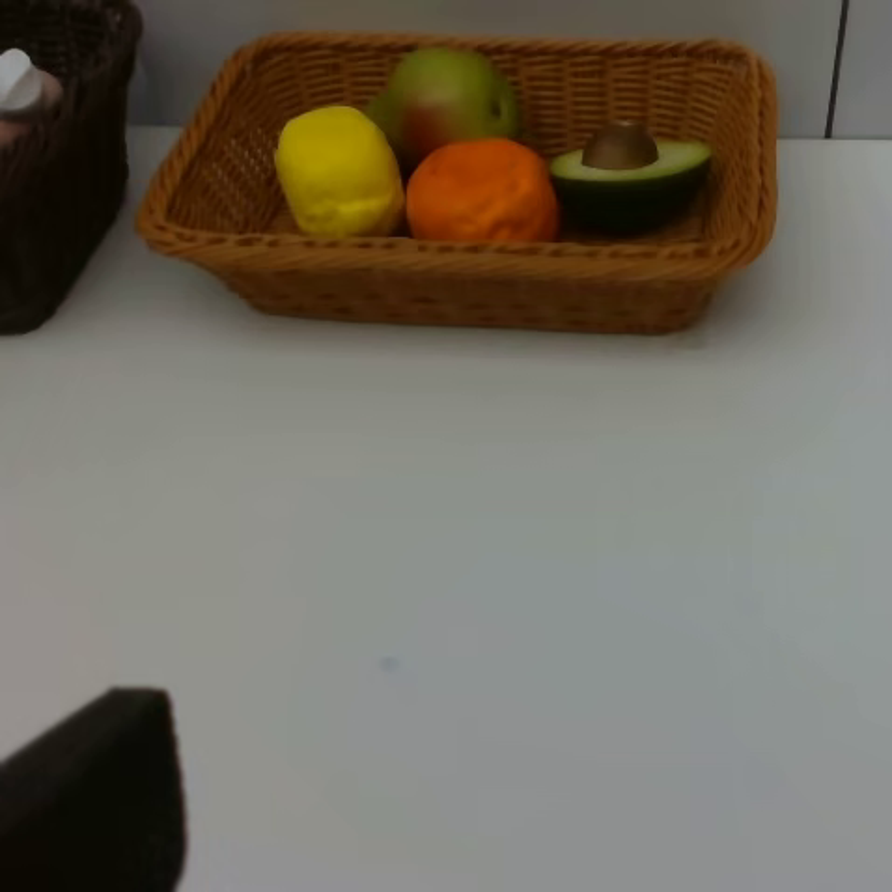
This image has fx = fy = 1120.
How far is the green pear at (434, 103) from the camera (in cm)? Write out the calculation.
Actual size ≈ 7.0 cm
Opposite edges: (378, 123), (505, 80)
Size in the image = sqrt((505 - 378)^2 + (123 - 80)^2) = 134 px
Distance = focal length * actual size / size in the image = 1120 * 7.0 / 134 = 58.5 cm
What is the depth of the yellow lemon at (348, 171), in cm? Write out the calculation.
Actual size ≈ 5.7 cm
Opposite edges: (282, 185), (397, 162)
Size in the image = sqrt((397 - 282)^2 + (185 - 162)^2) = 117 px
Distance = focal length * actual size / size in the image = 1120 * 5.7 / 117 = 54.6 cm
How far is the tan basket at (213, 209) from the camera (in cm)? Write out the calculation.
Actual size ≈ 29.4 cm
Opposite edges: (158, 175), (776, 189)
Size in the image = sqrt((776 - 158)^2 + (189 - 175)^2) = 618 px
Distance = focal length * actual size / size in the image = 1120 * 29.4 / 618 = 53.3 cm
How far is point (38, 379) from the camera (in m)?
0.56
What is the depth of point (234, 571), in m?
0.47
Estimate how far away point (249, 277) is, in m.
0.54
